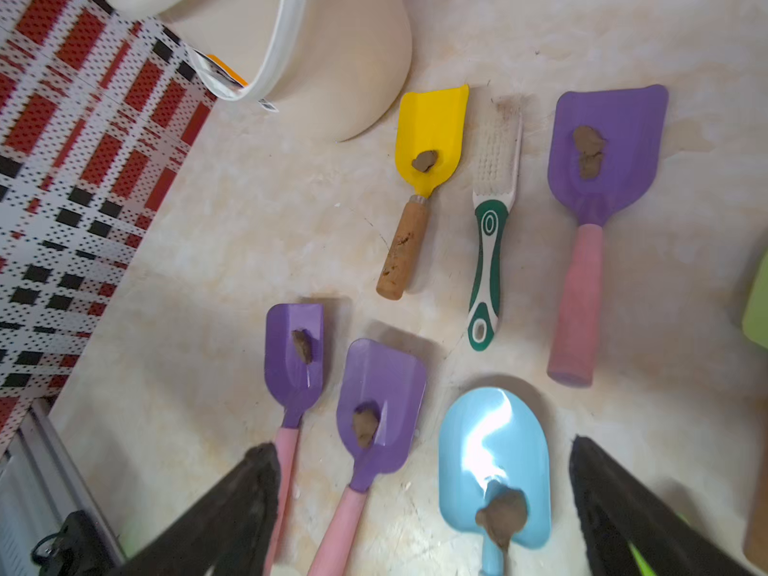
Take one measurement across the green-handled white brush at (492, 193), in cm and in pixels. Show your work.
Actual size ≈ 21.5 cm
Edges: (475, 349), (504, 97)
Size in pixels = √((504 − 475)² + (349 − 97)²) = 254 px
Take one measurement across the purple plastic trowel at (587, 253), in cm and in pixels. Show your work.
Actual size ≈ 20.0 cm
Edges: (567, 384), (614, 91)
Size in pixels = √((614 − 567)² + (384 − 91)²) = 297 px
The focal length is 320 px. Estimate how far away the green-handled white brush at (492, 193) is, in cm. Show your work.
Distance = focal length × actual size / size in pixels = 320 × 21.5 / 254 = 27.1 cm
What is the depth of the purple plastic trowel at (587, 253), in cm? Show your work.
Distance = focal length × actual size / size in pixels = 320 × 20.0 / 297 = 21.5 cm
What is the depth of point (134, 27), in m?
0.44
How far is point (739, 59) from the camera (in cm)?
22.7
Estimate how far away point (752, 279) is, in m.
0.19
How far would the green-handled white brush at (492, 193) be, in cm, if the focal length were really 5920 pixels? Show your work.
Distance = focal length × actual size / size in pixels = 5920 × 21.5 / 254 = 501.1 cm
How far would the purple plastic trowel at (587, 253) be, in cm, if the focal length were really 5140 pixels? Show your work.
Distance = focal length × actual size / size in pixels = 5140 × 20.0 / 297 = 346.1 cm
